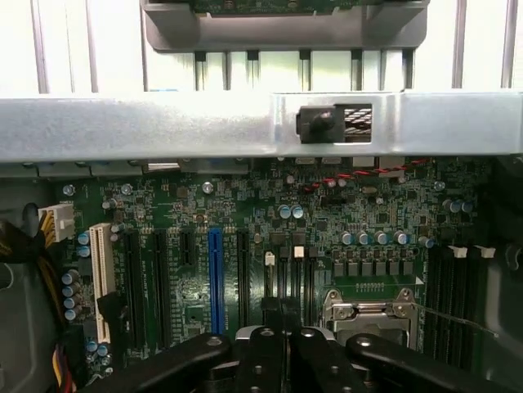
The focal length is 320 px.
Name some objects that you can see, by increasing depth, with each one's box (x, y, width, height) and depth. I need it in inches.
1. silver metal bar: [0, 90, 523, 72], 3.2 in
2. white power connector: [38, 204, 36, 38], 8.6 in
3. gray plastic bracket: [141, 0, 289, 52], 8.7 in
4. black memory slot: [277, 246, 13, 53], 8.7 in
5. white expansion slot: [89, 224, 26, 118], 8.8 in
6. blue cylindrical capacitor: [78, 232, 12, 14], 9.0 in
7. blue cylindrical capacitor: [76, 246, 15, 12], 9.0 in
8. black memory slot: [236, 228, 14, 100], 9.0 in
9. black expansion slot: [179, 228, 16, 38], 9.1 in
10. blue expansion slot: [208, 228, 17, 106], 9.1 in
11. blue cylindrical capacitor: [61, 269, 18, 16], 9.1 in
12. blue cylindrical capacitor: [62, 282, 18, 15], 9.1 in
13. black memory slot: [153, 229, 19, 119], 9.2 in
14. green computer motherboard: [56, 158, 433, 205], 9.2 in
15. black memory slot: [303, 247, 14, 79], 9.3 in
16. black memory slot: [123, 230, 22, 118], 9.3 in
17. black memory slot: [436, 248, 19, 116], 9.4 in
18. black memory slot: [423, 246, 18, 113], 9.4 in
19. black memory slot: [449, 259, 24, 108], 9.5 in

